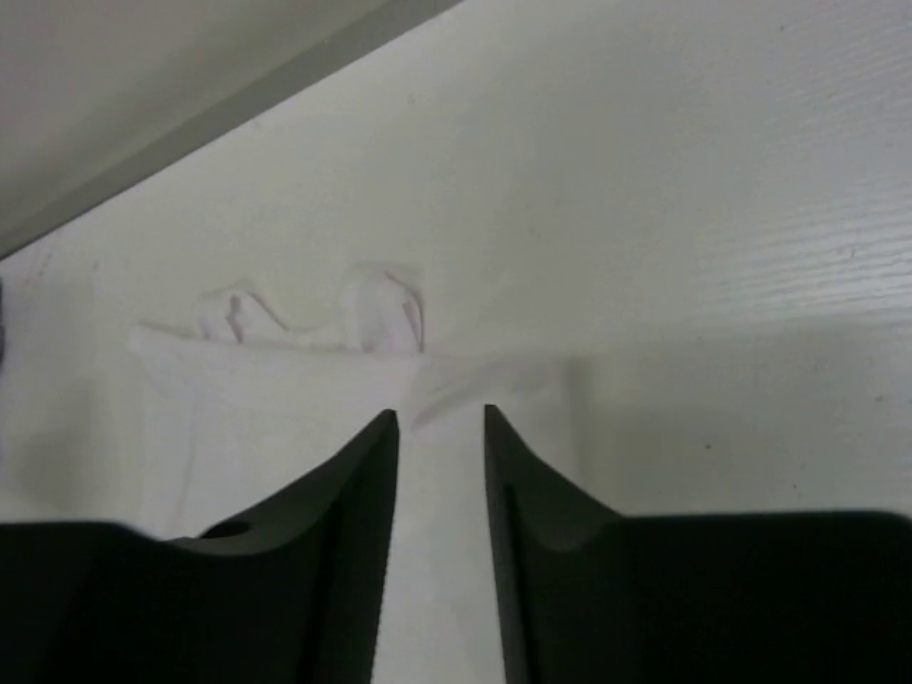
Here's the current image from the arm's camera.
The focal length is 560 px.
<question>The white garment located at (251, 405): nearer than 50 centimetres to the end effector's fingertips?</question>
<answer>Yes.</answer>
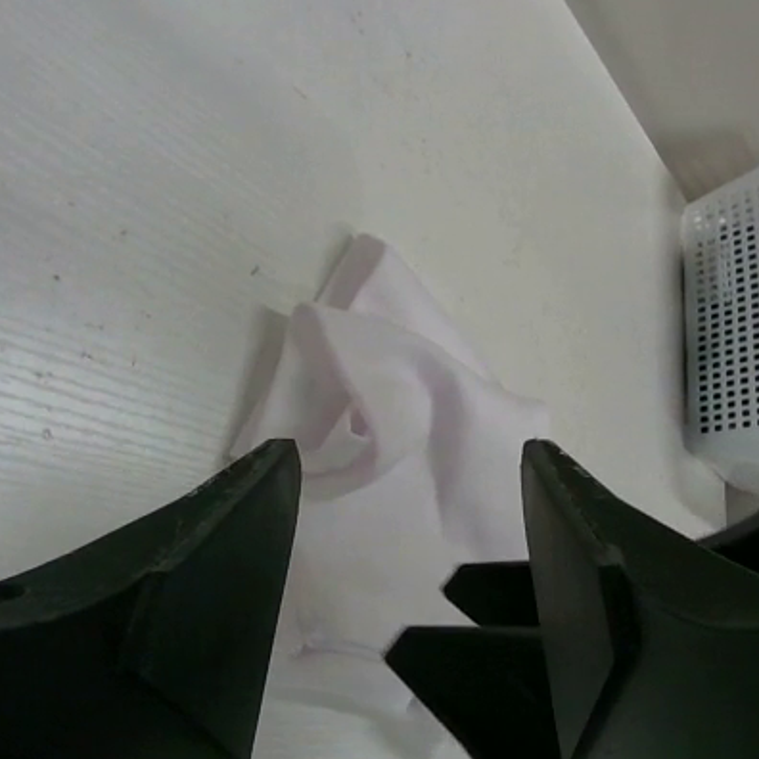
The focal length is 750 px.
<question>The cloth located at (409, 434): nearer than 40 centimetres to the end effector's fingertips?</question>
<answer>Yes.</answer>
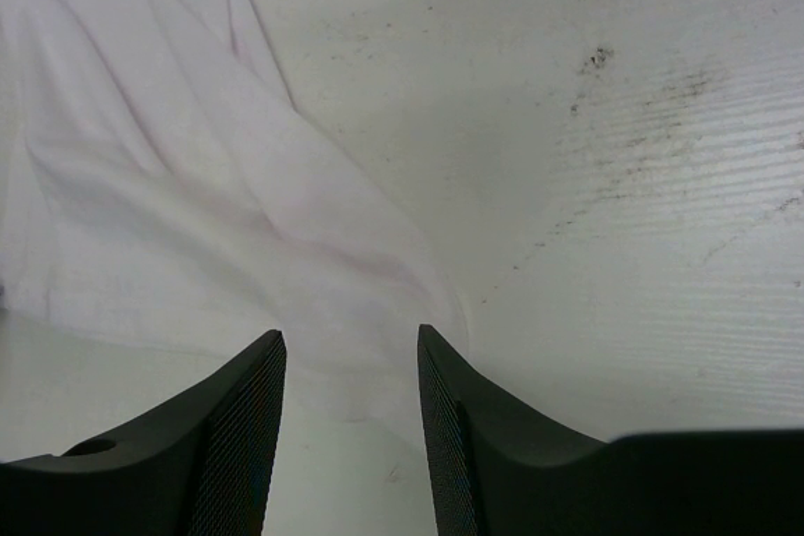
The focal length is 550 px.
<question>The white garment located at (184, 215): nearer than 7 centimetres to the end effector's fingertips?</question>
<answer>No.</answer>
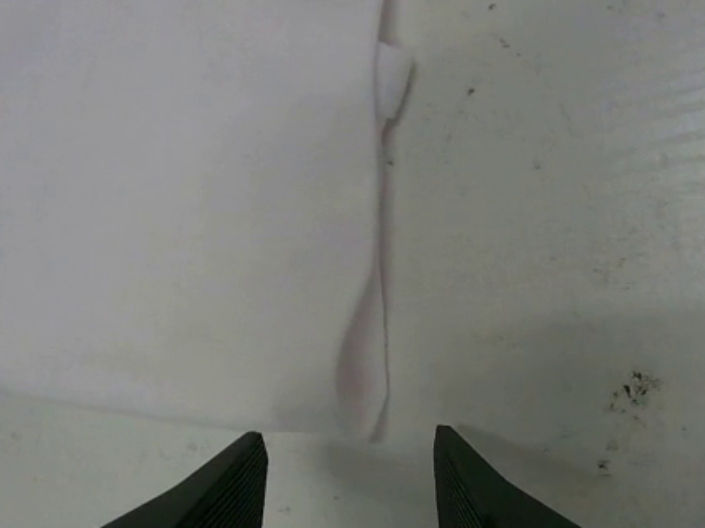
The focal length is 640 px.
<question>The white garment located at (112, 163): nearer than 6 centimetres to the end effector's fingertips?</question>
<answer>No.</answer>
